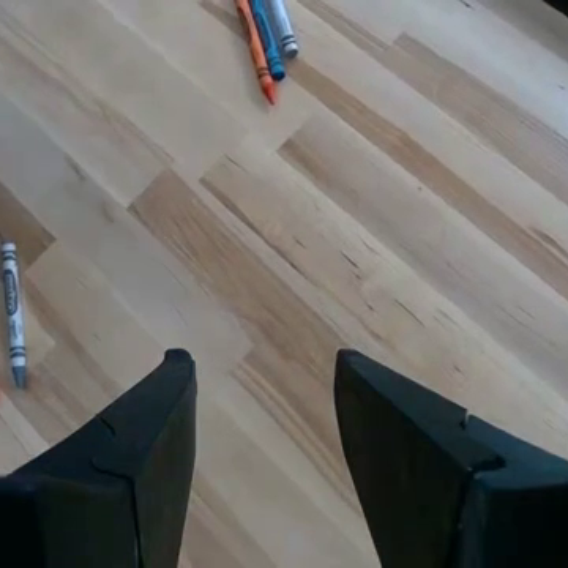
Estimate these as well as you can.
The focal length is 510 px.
Which would a vertical shutter slit moving right-to-left across the frame expose last, the blue crayon at (272, 62) or the grey-white crayon at (10, 251)?
Options: the grey-white crayon | the blue crayon
=> the grey-white crayon
Would sliding the grey-white crayon at (10, 251) leftward in the image start closing the horizontal gap to the blue crayon at (272, 62)?
Options: no | yes
=> no
